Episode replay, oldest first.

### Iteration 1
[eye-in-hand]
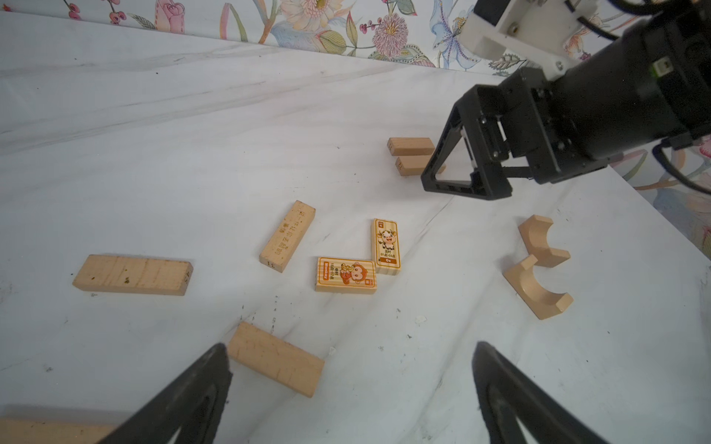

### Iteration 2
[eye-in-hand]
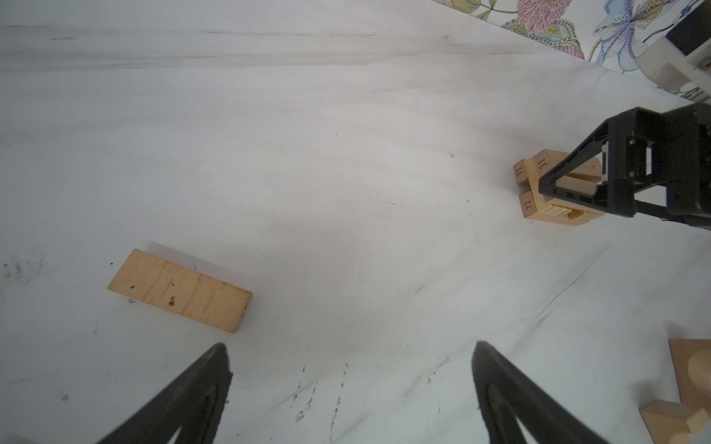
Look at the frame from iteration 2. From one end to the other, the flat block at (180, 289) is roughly 76mm.
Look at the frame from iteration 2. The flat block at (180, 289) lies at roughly 153mm from the camera.
